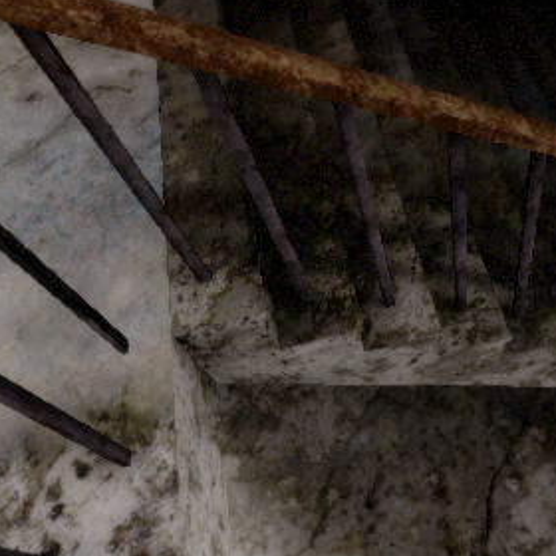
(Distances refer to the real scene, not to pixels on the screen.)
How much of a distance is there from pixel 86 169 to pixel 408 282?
95 centimetres

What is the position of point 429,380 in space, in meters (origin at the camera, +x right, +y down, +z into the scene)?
(0.48, 0.32, 1.95)

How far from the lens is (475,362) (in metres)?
1.88

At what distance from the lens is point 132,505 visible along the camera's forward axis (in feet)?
4.29

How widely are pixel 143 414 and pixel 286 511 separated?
3580 mm

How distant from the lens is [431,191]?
2.09 m

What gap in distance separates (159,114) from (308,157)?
17.5 inches

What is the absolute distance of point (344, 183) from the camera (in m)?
2.02

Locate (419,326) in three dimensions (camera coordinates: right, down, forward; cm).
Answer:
(40, 13, 170)

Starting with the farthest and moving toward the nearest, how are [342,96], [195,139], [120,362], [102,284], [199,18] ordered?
[199,18] → [195,139] → [102,284] → [120,362] → [342,96]

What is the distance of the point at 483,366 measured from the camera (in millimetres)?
1918

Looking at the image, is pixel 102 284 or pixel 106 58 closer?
pixel 102 284

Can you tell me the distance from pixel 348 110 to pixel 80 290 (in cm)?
84

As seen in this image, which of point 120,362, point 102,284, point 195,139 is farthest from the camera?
point 195,139

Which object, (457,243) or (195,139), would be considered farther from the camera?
(195,139)

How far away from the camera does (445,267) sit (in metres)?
1.94

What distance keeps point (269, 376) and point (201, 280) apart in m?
0.37

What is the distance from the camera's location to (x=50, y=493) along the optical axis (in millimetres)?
1370

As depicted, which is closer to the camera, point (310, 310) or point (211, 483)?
point (211, 483)

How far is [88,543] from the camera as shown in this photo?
51.0 inches

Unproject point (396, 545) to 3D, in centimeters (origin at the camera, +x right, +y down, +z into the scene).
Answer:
(84, 186, 434)

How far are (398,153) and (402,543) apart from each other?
315cm

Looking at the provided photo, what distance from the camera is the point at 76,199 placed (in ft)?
5.86
